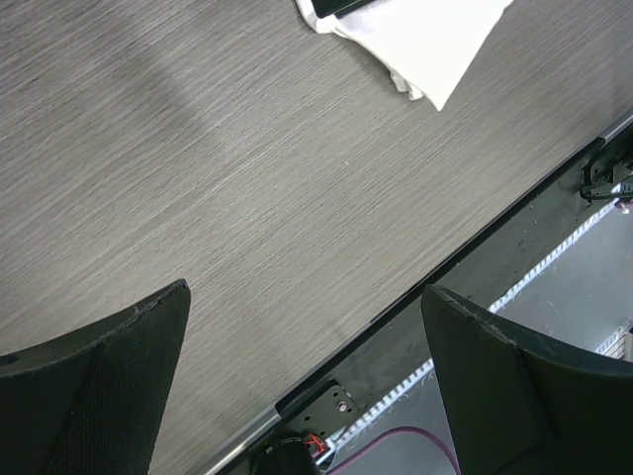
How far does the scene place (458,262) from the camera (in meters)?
0.453

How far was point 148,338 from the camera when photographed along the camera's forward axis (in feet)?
0.361

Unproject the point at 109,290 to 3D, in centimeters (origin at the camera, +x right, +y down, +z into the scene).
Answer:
(-15.2, 3.7, 28.1)

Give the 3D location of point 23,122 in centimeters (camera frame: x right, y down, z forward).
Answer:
(-16.9, -6.8, 22.1)

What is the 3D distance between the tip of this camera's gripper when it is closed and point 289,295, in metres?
0.213

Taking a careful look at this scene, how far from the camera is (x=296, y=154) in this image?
0.306 metres

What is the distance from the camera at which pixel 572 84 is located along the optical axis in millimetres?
422

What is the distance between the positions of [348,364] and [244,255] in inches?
7.65

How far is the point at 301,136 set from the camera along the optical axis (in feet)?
0.990

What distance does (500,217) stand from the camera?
18.05 inches

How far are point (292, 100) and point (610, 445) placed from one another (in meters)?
0.273

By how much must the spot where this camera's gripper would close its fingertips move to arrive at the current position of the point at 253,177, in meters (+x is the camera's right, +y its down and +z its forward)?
(-0.045, -0.066, 0.148)

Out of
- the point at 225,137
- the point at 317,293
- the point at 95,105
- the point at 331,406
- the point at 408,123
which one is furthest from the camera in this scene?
the point at 331,406

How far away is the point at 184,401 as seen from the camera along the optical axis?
1.152 ft

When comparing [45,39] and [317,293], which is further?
[317,293]

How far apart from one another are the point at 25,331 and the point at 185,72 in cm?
20.7

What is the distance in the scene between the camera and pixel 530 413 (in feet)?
0.251

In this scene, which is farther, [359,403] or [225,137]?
[359,403]

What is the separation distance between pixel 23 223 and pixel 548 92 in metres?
0.485

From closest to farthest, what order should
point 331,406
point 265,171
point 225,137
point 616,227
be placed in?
point 225,137 < point 265,171 < point 331,406 < point 616,227

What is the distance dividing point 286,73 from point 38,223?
0.630ft

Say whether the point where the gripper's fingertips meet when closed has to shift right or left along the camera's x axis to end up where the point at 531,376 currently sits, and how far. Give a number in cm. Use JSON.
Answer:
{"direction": "right", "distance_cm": 4.6}

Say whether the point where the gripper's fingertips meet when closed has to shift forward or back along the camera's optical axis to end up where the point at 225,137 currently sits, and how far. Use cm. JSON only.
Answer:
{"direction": "forward", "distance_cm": 12.7}

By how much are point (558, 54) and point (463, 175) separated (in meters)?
0.157

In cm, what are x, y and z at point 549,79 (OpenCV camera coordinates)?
(24.3, -16.8, 40.3)

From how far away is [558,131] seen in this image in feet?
1.454

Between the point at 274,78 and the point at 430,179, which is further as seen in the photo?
the point at 430,179
